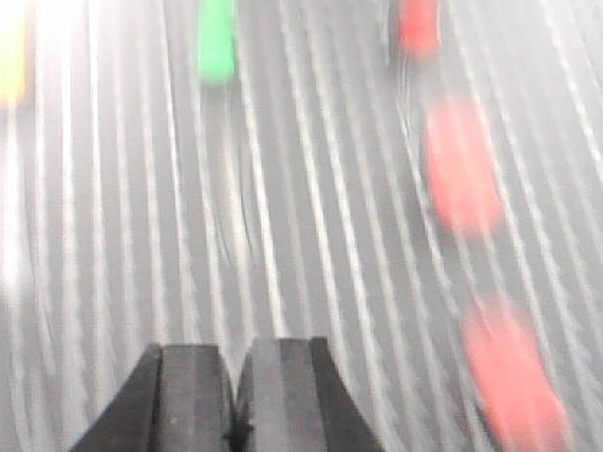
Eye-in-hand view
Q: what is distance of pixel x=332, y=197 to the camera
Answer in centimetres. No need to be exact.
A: Close to 41 centimetres.
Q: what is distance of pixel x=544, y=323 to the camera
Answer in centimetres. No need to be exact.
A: Close to 40 centimetres.
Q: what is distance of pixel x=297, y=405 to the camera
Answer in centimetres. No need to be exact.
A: Close to 10 centimetres.
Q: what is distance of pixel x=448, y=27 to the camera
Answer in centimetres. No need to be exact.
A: Close to 46 centimetres.
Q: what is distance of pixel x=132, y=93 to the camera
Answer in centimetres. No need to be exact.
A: Close to 43 centimetres.
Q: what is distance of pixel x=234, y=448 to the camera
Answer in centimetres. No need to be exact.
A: Close to 9 centimetres.
